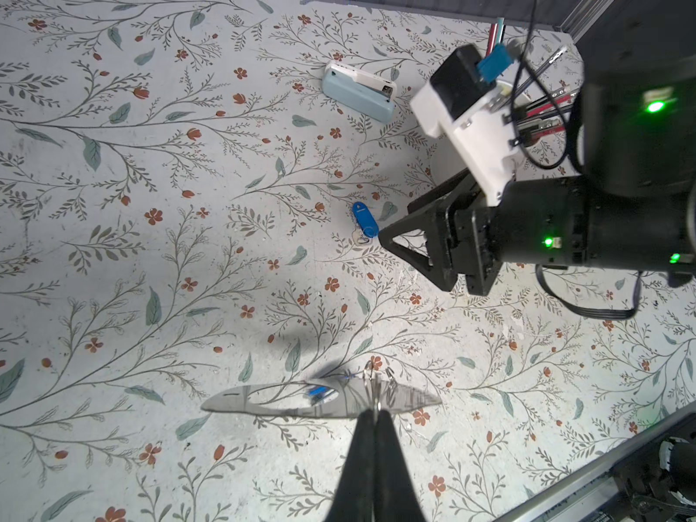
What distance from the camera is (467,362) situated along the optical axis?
0.347 meters

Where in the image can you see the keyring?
(365,221)

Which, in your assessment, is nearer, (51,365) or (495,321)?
(51,365)

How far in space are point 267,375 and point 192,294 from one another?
10.7cm

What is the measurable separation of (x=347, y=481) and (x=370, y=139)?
16.05 inches

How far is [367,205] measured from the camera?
38.4cm

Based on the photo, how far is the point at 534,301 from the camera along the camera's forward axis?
393 millimetres

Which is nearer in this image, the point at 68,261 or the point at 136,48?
the point at 68,261

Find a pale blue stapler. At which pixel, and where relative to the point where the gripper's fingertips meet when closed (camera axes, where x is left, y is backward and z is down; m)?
(358, 97), offset (-0.008, -0.310, -0.261)

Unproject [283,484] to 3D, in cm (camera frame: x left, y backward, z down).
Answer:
(5.9, -27.8, 19.4)

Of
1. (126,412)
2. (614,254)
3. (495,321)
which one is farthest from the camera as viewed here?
(495,321)

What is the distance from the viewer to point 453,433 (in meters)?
0.319

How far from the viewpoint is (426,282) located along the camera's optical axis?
0.367m

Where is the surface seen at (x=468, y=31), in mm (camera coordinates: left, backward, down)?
(-232, -541, -410)

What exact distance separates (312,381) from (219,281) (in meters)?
0.138

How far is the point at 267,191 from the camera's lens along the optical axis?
0.361 m

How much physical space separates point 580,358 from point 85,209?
0.612 meters

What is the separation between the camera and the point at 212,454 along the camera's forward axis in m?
0.275

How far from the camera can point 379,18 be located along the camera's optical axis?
19.57 inches
